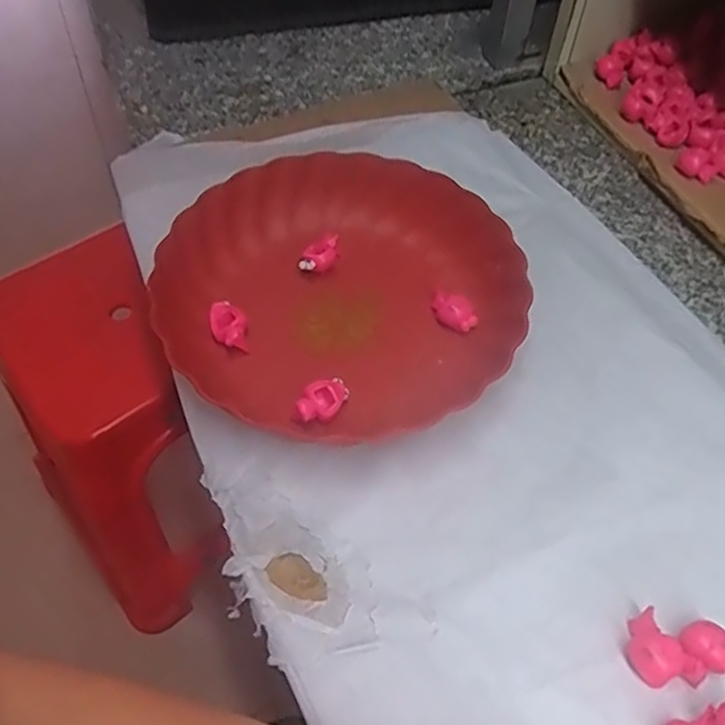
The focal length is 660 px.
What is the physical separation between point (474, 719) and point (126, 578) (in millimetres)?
749

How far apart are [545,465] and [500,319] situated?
0.108 metres

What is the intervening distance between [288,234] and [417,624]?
0.298 metres

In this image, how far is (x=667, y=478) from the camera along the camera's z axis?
0.400 meters

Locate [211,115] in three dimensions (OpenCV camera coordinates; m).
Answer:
(-0.135, -0.220, 0.589)

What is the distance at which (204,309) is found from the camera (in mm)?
449

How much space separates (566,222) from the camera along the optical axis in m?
0.533

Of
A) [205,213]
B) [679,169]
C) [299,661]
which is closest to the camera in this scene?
[299,661]

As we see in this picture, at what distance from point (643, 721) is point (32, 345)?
2.614 feet

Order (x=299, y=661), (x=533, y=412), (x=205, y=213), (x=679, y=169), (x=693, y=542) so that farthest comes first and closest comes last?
(x=679, y=169) → (x=205, y=213) → (x=533, y=412) → (x=693, y=542) → (x=299, y=661)

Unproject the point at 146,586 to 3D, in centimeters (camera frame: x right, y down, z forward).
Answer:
(-31.7, 32.9, 96.8)

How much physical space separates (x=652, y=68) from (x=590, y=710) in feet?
1.808

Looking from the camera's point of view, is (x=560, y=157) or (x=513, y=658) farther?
(x=560, y=157)

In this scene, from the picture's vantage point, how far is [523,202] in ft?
1.768

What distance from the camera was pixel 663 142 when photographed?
57.9cm

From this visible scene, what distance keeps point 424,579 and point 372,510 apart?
0.158 feet

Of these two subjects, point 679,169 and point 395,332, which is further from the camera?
point 679,169

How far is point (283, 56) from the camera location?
643 mm

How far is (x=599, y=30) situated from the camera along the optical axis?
2.033 ft

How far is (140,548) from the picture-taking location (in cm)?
89.9

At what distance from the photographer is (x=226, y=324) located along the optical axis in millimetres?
443

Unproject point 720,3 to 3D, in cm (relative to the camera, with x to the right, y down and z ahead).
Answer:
(33.3, -33.4, 61.3)

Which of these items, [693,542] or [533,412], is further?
[533,412]
